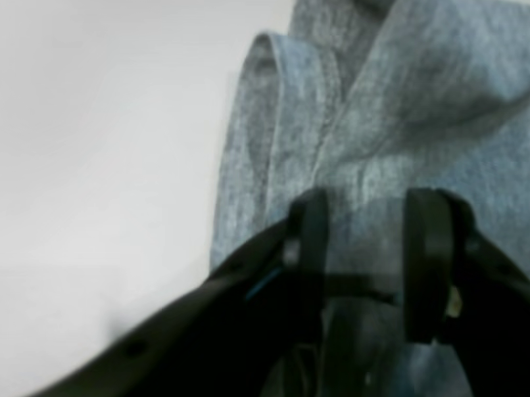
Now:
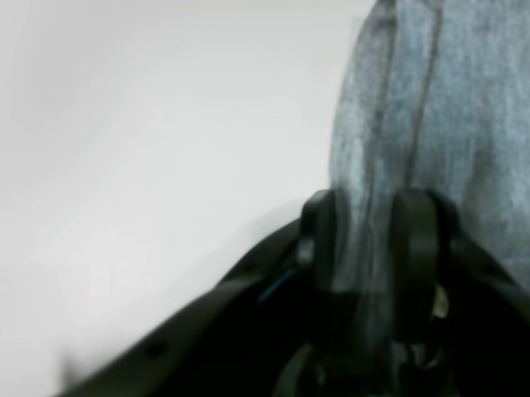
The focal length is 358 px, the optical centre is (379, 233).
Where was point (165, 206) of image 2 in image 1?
[7, 243]
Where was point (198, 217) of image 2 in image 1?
[45, 253]
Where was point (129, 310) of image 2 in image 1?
out of view
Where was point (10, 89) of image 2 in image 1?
out of view
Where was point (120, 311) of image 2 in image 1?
out of view
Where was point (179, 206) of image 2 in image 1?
[23, 242]
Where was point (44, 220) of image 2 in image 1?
out of view
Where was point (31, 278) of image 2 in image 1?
out of view
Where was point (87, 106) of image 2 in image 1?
out of view
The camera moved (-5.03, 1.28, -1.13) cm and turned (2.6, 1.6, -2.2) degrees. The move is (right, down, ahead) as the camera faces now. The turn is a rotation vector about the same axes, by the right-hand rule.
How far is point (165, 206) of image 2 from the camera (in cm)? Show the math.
Match in image 1: (7, 243)
Lens distortion: too large to triangulate
Depth by eye ≈ 12.1 cm
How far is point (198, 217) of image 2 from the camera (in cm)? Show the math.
Match in image 1: (45, 253)
Lens distortion: small
With the camera's turn undone = (45, 253) rotated by (-2.6, -1.6, 2.2) degrees = (24, 257)
Disparity in x = 24 - 198 = -174 px
Pixels from centre = 24 - 379 = -355 px
Depth = (focal length × move right - pixels from centre × move ahead) / disparity = (358 × (-5.03) - (-355) × (-1.13)) / (-174) = (-1800.74 - 401.15) / (-174) = -2201.89 / (-174) = 12.7 cm
